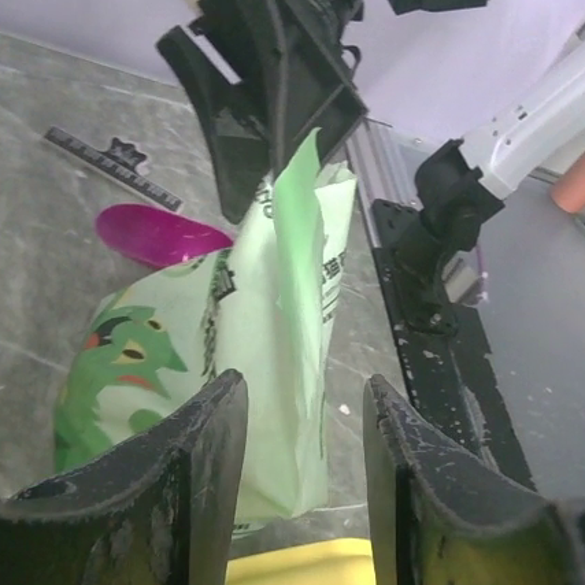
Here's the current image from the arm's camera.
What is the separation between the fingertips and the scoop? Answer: Straight-line range from the fingertips to the scoop: 0.383 m.
